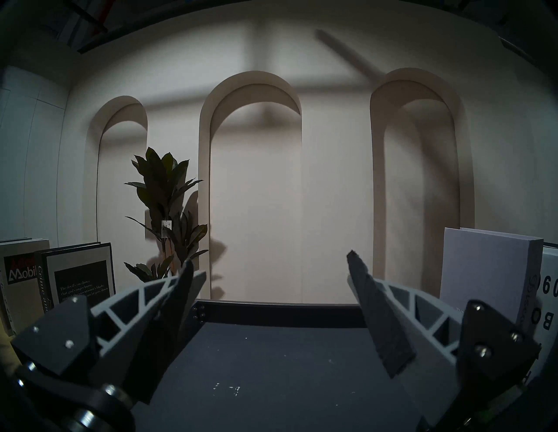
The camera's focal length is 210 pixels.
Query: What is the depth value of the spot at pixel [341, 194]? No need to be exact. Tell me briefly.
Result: Seen from the camera, the spot at pixel [341, 194] lies at a depth of 147 centimeters.
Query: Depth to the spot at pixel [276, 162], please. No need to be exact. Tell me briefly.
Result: The camera sees the spot at pixel [276, 162] at a depth of 172 centimeters.
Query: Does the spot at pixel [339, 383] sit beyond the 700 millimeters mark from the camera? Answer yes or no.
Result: No.
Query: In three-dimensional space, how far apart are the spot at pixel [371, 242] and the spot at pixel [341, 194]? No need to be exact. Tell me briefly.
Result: The distance from the spot at pixel [371, 242] to the spot at pixel [341, 194] is 39 centimeters.
